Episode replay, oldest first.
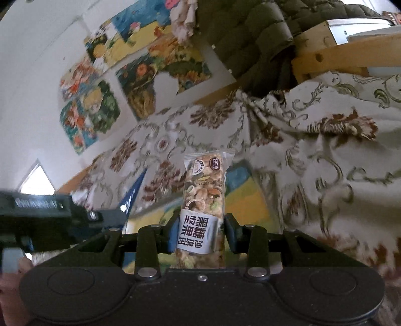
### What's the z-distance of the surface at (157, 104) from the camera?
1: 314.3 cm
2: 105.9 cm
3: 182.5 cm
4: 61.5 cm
2

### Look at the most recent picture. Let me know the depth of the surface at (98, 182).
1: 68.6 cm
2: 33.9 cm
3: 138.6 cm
1

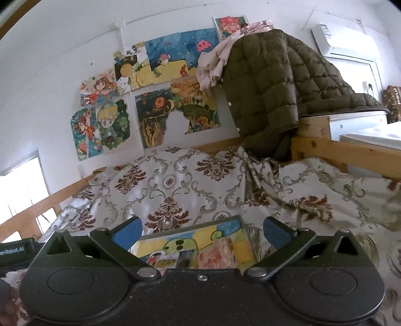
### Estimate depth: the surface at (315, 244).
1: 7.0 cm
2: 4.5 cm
1

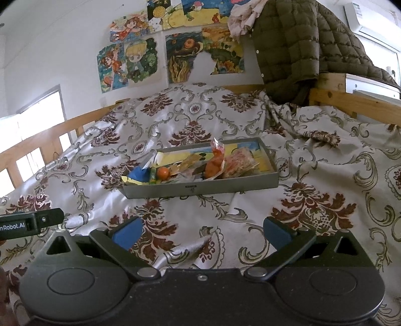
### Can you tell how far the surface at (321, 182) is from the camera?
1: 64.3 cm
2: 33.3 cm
2

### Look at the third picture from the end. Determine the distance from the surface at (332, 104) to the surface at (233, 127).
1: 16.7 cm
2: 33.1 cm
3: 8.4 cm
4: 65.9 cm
2

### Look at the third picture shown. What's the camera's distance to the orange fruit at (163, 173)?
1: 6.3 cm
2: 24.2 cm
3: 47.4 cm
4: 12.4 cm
3

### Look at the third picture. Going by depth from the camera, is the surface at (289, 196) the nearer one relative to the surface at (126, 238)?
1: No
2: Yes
1

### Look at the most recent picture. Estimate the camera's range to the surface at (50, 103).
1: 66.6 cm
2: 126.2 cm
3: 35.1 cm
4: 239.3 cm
2

